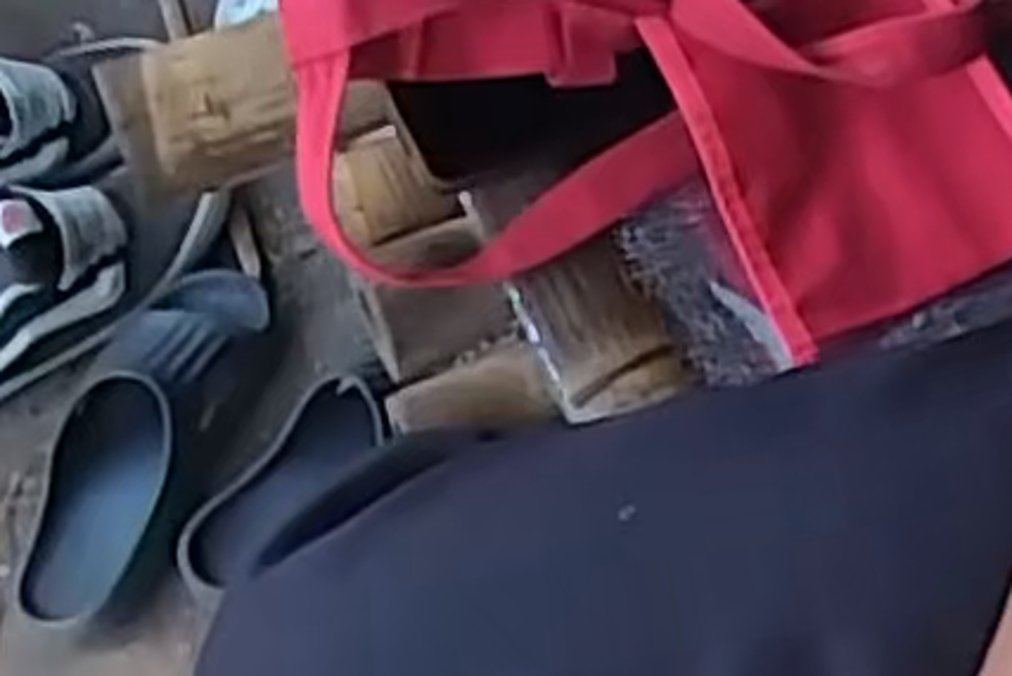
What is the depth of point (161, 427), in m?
1.059
